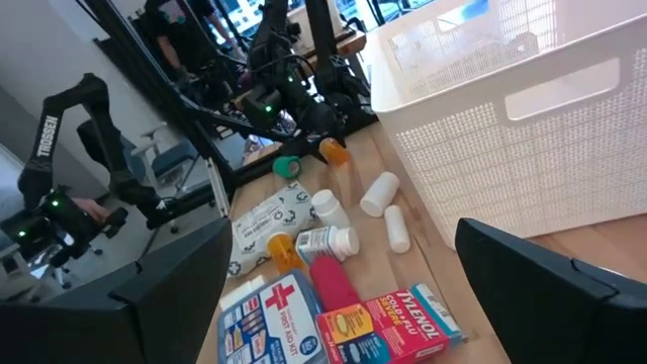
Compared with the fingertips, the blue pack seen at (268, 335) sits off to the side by 7.1 centimetres left.
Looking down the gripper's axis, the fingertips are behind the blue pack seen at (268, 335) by 18.3 centimetres.
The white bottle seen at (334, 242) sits 35.3 centimetres from the gripper's fingertips.
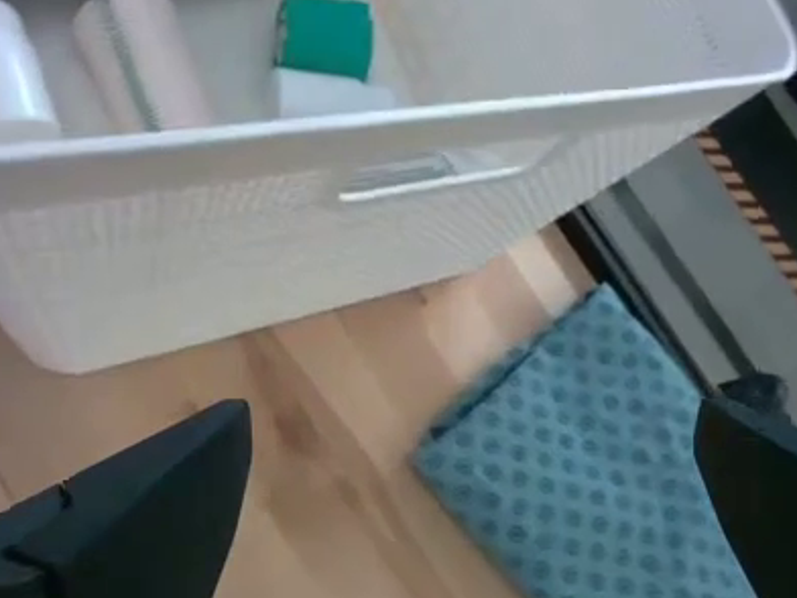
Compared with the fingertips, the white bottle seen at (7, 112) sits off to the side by 19.4 centimetres left.
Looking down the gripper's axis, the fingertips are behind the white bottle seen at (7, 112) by 20.2 centimetres.
